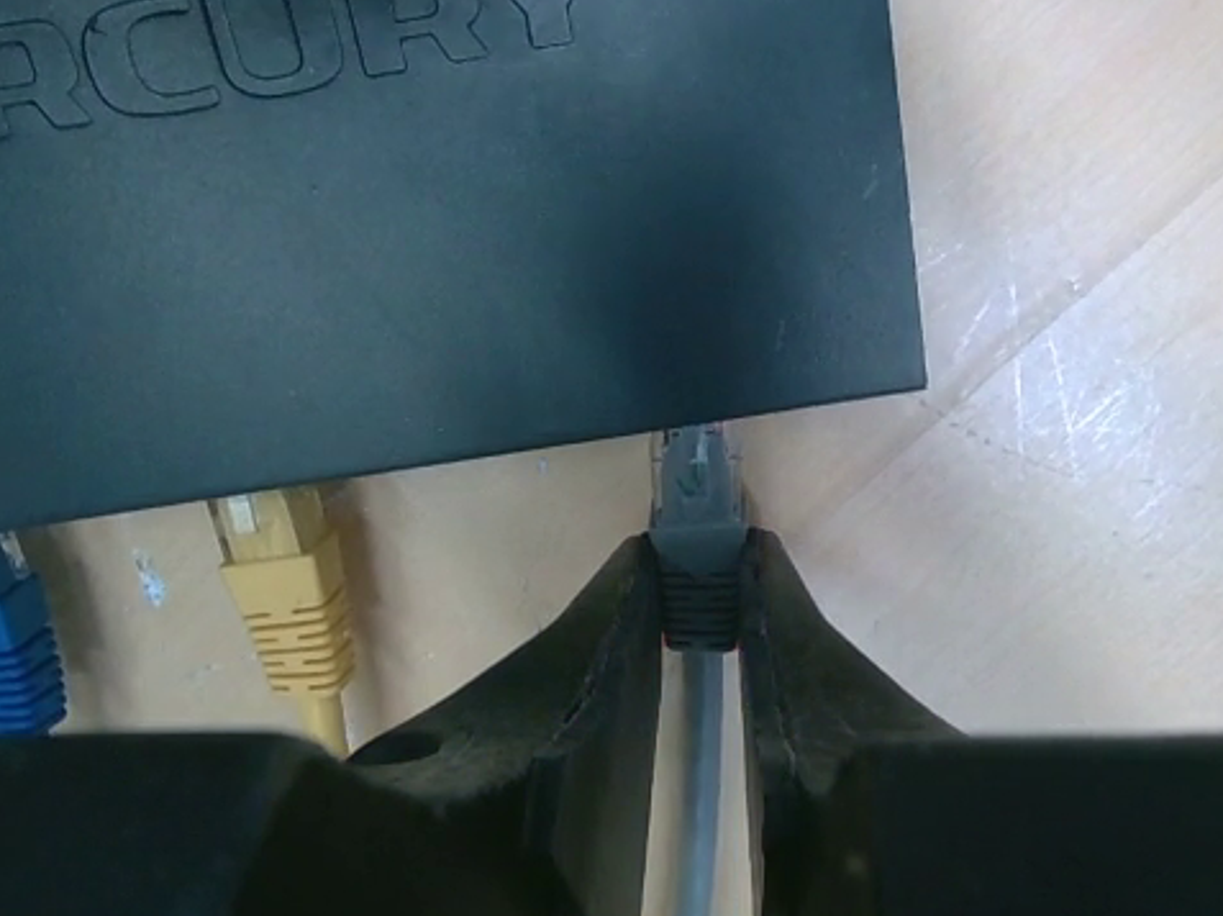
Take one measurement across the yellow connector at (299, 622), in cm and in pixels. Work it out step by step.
Actual span: about 1.2 cm
Opposite edges: (251, 632), (346, 613)
Span in pixels = sqrt((346 - 251)^2 + (632 - 613)^2) = 97 px
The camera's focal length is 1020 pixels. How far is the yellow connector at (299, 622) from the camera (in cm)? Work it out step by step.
Distance from the camera = focal length * actual span / span in pixels = 1020 * 1.2 / 97 = 12.6 cm
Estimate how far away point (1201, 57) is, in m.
0.13
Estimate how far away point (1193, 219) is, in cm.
13.8
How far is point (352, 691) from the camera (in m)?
0.16
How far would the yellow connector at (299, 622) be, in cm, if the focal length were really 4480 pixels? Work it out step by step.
Distance from the camera = focal length * actual span / span in pixels = 4480 * 1.2 / 97 = 55.4 cm
